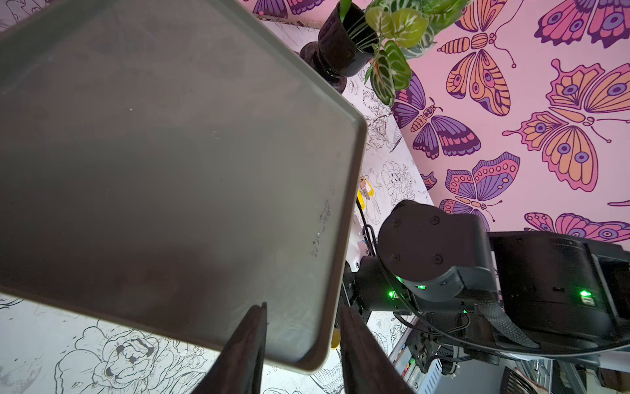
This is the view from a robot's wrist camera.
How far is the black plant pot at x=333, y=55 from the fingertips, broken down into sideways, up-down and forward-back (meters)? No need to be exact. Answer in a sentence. You'd move 0.04 meters right, 0.11 meters up and 0.34 meters forward.
